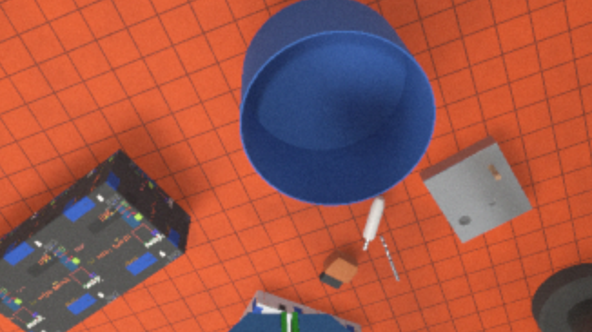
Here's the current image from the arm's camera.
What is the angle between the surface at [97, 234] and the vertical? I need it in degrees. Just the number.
90
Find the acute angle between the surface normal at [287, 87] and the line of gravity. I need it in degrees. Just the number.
0
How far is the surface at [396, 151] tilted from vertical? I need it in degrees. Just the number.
0
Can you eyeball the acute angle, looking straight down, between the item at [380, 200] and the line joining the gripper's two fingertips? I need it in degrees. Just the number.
82
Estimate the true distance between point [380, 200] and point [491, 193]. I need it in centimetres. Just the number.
9.3
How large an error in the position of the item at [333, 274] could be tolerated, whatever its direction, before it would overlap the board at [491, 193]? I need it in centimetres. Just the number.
8.9
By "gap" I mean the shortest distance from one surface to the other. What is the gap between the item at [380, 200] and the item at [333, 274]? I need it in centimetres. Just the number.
1.5
